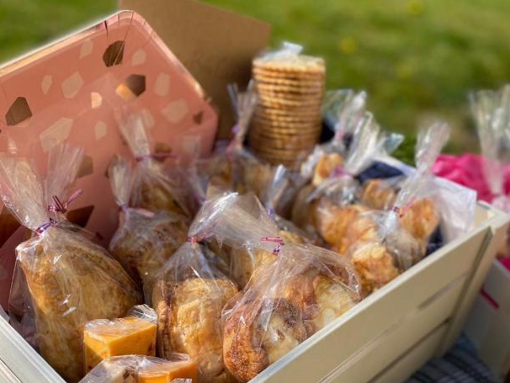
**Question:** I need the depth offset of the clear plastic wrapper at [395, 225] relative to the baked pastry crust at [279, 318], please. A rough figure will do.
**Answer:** about 0.10m

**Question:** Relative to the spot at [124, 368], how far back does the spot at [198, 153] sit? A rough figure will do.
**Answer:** about 0.21m

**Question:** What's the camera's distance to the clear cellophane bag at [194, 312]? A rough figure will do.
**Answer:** about 0.62m

